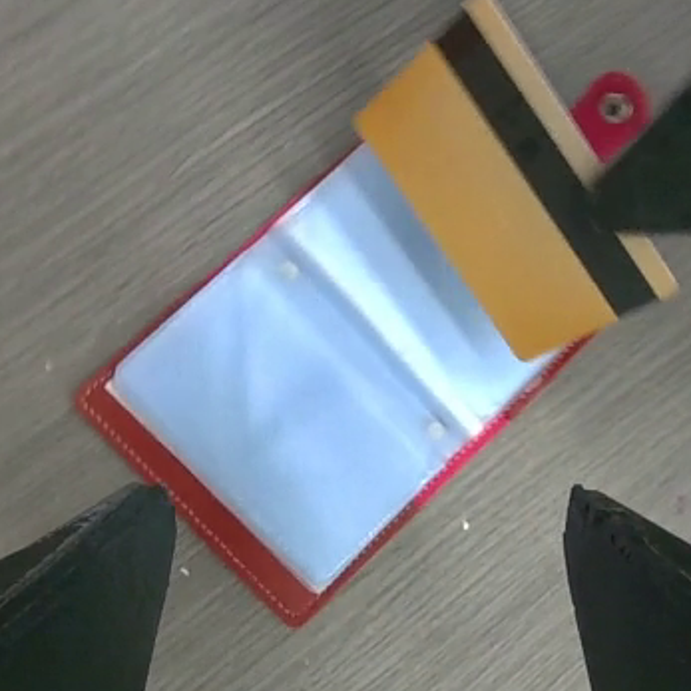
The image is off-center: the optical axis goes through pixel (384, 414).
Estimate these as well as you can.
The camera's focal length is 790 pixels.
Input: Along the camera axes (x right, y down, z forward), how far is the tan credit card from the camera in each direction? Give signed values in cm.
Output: (2.3, -7.2, 19.9)
